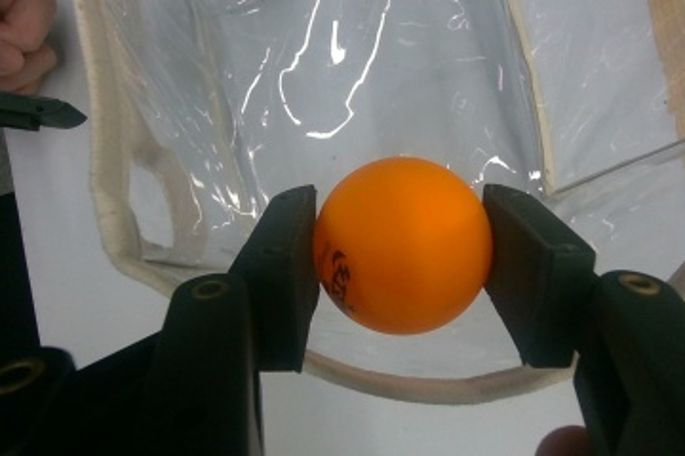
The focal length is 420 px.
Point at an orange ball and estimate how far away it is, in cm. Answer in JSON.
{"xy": [389, 265], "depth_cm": 8.2}
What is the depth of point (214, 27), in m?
0.310
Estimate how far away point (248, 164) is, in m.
0.307
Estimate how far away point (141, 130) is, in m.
0.114
